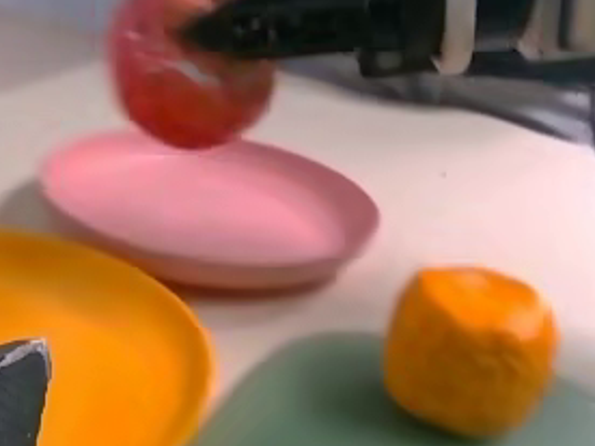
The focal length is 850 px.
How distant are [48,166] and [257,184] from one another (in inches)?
5.47

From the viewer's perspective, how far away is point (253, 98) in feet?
1.213

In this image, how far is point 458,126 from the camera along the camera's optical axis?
2.635 feet

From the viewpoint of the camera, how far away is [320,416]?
33.3cm

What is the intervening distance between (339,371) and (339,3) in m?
0.152

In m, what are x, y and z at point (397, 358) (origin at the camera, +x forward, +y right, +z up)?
(0.331, 0.039, -0.053)

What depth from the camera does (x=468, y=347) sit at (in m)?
0.315

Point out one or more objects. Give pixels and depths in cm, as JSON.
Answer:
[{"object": "apple", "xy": [188, 100], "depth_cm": 36.3}]

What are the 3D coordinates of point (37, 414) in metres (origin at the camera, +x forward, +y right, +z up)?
(0.095, -0.030, -0.022)

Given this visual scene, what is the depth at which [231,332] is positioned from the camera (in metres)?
0.385

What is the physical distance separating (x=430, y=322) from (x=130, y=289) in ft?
0.443

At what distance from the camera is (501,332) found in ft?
1.034

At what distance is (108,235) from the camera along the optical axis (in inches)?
15.88

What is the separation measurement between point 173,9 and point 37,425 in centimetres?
27.9

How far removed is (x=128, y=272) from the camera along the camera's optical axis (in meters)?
0.380
